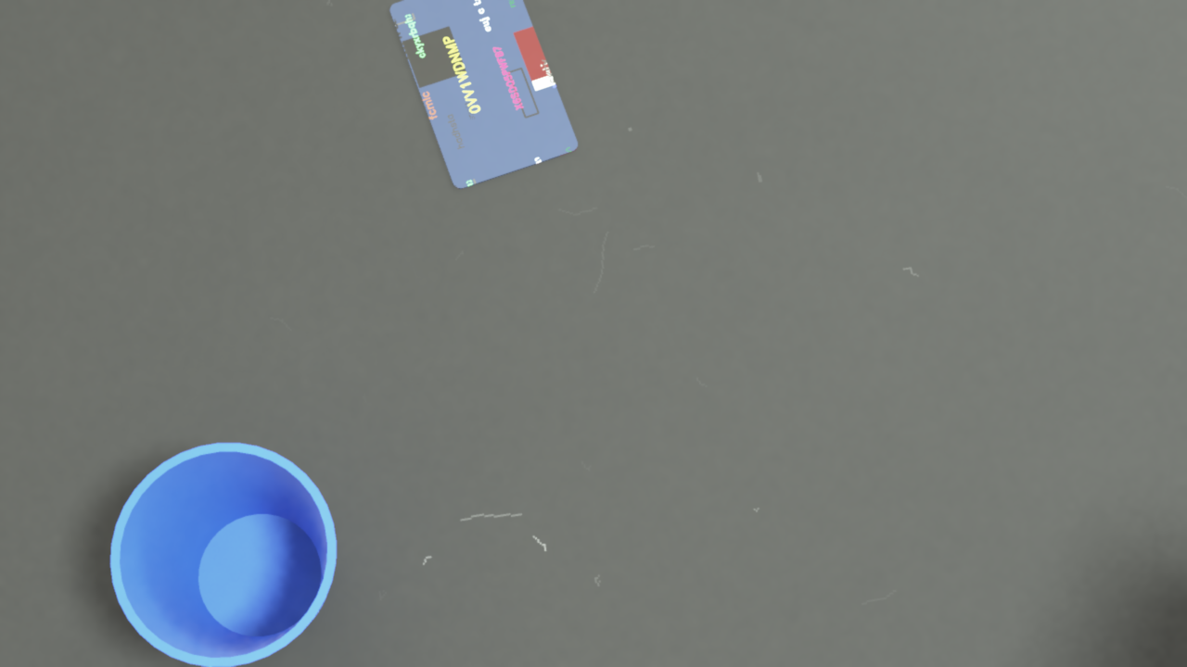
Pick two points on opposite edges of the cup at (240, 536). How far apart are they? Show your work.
Physical size ≈ 7.5 cm
Edge pixels: (142, 635), (304, 473)
Apparent size = sqrt((304 - 142)^2 + (635 - 473)^2) = 229 px
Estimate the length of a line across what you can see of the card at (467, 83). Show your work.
Physical size ≈ 5.4 cm
Edge pixels: (422, 100), (544, 55)
Apparent size = sqrt((544 - 422)^2 + (100 - 55)^2) = 130 px
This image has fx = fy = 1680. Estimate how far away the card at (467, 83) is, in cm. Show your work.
Distance = focal length * physical size / apparent size = 1680 * 5.4 / 130 = 69.8 cm
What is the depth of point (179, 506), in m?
0.598
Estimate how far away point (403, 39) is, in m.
0.697
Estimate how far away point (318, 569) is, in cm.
64.2
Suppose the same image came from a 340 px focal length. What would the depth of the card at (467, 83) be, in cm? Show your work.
Distance = focal length * physical size / apparent size = 340 * 5.4 / 130 = 14.1 cm
